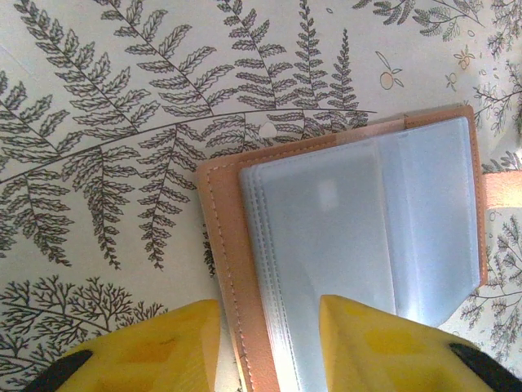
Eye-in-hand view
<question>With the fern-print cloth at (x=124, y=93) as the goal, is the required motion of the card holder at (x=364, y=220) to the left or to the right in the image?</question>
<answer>Left</answer>
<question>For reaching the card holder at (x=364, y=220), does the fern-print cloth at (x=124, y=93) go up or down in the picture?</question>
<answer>Down</answer>
